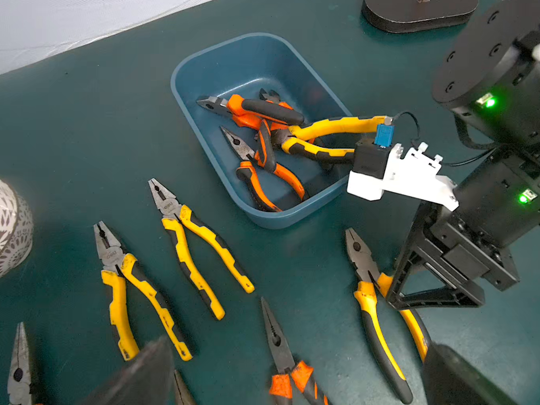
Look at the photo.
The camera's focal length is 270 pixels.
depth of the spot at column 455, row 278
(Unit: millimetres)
Looks like 196mm.
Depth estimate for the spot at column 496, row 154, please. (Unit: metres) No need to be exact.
Its depth is about 0.17m.
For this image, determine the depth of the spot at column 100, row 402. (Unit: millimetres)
Looks like 70mm.
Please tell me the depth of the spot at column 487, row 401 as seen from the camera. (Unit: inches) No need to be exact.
I'd say 2in.
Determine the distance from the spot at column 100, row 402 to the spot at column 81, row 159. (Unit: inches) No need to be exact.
About 15in, straight-line.
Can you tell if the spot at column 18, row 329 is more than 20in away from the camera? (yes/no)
no
